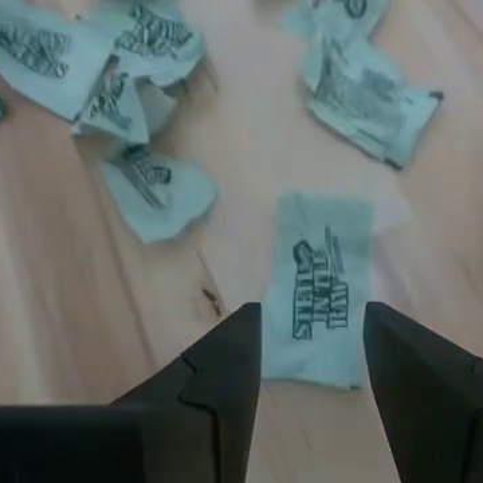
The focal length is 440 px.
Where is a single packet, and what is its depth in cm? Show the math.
Position in the image: (319, 290)
Endpoints: (307, 382), (325, 196)
Apparent size = √((325 − 307)² + (382 − 196)²) = 187 px
True size ≈ 6.1 cm
Depth = focal length × true size ÷ apparent size = 440 × 6.1 ÷ 187 = 14.4 cm
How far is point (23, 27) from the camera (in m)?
0.17
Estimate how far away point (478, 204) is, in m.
0.15
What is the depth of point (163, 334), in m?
0.14
